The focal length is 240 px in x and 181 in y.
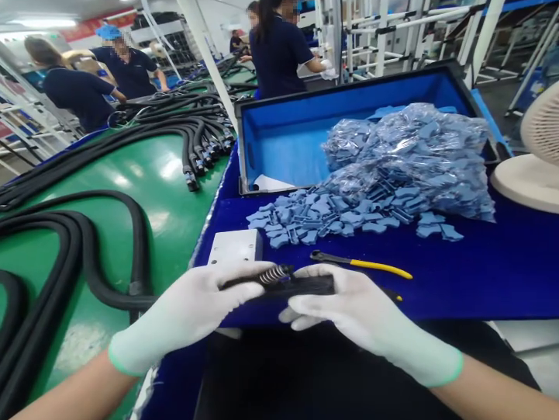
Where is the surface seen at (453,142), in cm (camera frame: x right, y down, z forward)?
(30.3, -15.5, 43.8)

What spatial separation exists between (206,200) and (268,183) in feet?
0.782

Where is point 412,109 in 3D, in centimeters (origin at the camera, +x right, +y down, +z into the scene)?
(24.5, -24.5, 45.9)

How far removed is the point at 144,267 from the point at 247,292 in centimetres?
40.8

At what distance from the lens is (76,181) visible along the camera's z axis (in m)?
1.706

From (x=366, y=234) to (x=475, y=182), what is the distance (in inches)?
8.30

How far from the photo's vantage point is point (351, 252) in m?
0.450

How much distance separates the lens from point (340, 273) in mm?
285

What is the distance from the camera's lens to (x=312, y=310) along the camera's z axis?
0.843 ft

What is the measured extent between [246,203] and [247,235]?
0.557ft

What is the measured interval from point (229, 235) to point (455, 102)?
0.736 meters

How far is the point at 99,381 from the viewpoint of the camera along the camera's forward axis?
208 mm

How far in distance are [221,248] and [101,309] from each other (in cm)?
38.4

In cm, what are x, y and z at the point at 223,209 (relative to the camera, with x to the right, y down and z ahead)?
(-14.6, 0.0, 62.5)

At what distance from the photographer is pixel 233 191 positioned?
0.770 metres

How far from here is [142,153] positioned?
2.344m

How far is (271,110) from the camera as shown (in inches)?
31.81

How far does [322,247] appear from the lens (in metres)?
0.470
